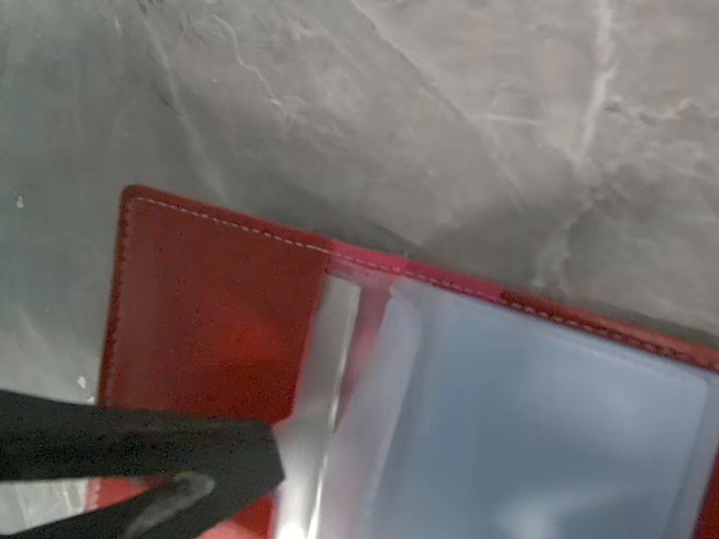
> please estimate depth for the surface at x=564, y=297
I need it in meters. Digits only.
0.111
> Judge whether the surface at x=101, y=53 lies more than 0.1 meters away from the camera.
yep
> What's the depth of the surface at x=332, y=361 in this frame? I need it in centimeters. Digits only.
13.7
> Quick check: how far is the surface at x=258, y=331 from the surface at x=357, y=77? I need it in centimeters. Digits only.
6.5
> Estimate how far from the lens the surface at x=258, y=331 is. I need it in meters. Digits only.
0.148
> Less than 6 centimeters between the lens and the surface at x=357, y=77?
nope
